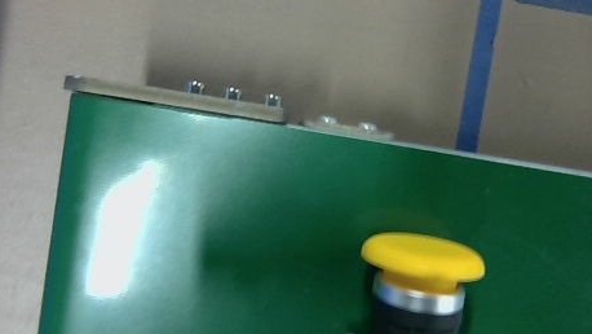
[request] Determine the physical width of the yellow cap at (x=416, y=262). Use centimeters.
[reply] That'd be about 2 cm.
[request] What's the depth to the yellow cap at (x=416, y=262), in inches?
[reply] Somewhere near 8 in.
